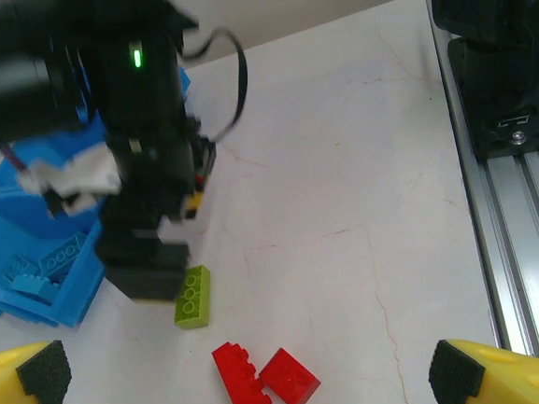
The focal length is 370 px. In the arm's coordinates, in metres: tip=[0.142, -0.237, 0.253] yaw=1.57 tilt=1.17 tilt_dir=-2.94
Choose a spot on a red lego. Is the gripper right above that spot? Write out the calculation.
Red lego: pixel (251, 403)
Spot straight below the gripper: below the image
Offset right in the image ≈ -0.091 m
Offset up in the image ≈ 0.040 m
Image right, in the arm's axes = (cos(yaw), sin(yaw)) = (cos(1.57), sin(1.57)) = (0.001, 1.000)
Image up, in the arm's axes = (-sin(yaw), cos(yaw)) = (-1.000, 0.001)
Move = offset right × image right + offset up × image up = -0.091 × (0.001, 1.000) + 0.040 × (-1.000, 0.001) = (-0.040, -0.091) m
New position = tip + move = (0.142, -0.237) + (-0.040, -0.091) = (0.102, -0.328) m
Distance to move = √((-0.040)² + (-0.091)²) = 0.099 m
Lined up (within 0.02 m)? 0.099 ≥ 0.02, so no
